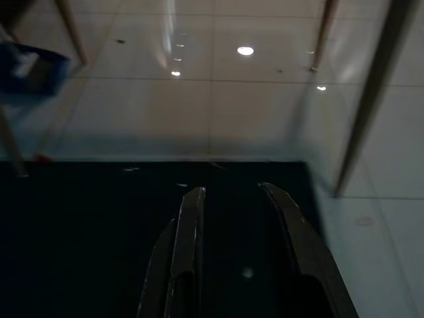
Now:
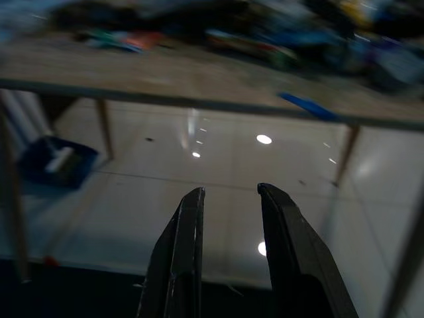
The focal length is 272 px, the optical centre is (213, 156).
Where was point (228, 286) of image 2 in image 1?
[212, 163]
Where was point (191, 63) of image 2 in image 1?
out of view
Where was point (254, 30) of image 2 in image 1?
out of view
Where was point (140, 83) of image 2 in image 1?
out of view
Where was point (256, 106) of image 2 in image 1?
out of view
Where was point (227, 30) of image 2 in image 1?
out of view
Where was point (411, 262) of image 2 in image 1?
[371, 105]
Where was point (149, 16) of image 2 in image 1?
out of view
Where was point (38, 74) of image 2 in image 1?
out of view
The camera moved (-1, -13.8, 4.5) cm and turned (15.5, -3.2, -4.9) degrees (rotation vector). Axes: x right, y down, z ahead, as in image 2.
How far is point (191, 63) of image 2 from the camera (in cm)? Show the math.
Match in image 1: out of view, so can't triangulate
Depth by eye ≈ 43.6 cm
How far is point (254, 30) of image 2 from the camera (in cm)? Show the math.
Match in image 1: out of view, so can't triangulate
Depth by eye ≈ 47.8 cm
